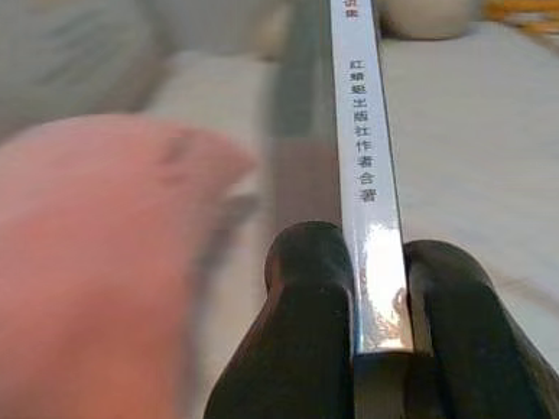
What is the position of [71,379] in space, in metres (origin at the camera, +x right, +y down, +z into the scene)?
(-0.109, 0.090, 0.321)

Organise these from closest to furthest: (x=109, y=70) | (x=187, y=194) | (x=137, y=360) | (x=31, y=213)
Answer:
(x=137, y=360), (x=31, y=213), (x=187, y=194), (x=109, y=70)

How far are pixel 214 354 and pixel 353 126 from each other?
362 mm

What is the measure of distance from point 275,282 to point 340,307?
0.011 metres

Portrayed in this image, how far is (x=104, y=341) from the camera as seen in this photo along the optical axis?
0.338 m

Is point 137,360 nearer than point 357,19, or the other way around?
point 357,19

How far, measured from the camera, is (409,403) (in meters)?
0.084

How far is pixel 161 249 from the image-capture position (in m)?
0.411

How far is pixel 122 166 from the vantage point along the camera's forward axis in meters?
0.465

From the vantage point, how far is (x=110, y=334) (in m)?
0.342

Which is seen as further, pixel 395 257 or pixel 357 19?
pixel 357 19

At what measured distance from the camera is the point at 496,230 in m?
0.554

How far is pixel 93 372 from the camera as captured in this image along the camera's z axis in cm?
32.6

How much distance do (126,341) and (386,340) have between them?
286 mm

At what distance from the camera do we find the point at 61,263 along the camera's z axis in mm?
368

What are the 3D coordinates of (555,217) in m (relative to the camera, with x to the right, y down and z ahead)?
(0.271, 0.008, 0.562)

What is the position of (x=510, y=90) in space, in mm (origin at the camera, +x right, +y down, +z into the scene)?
(360, -185, 896)

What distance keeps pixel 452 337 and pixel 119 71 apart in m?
0.954

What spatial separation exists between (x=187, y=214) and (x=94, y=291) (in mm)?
115

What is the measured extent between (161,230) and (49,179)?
0.298 ft

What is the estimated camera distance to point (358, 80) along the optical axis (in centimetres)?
11.3

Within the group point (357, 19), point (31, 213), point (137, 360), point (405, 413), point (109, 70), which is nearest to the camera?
point (405, 413)

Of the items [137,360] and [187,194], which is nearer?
[137,360]
